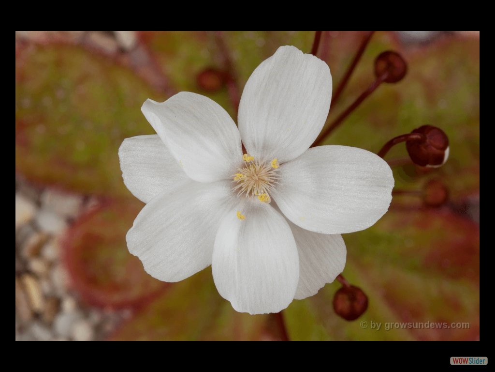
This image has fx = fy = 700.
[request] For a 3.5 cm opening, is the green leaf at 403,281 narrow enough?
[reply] yes
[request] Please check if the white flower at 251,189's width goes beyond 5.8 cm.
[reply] no
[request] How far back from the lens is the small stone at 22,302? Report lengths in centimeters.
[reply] 9.6 cm
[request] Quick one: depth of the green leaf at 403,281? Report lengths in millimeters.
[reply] 89 mm
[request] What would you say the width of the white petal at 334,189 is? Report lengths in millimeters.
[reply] 8 mm
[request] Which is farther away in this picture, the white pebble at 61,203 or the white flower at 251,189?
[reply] the white pebble
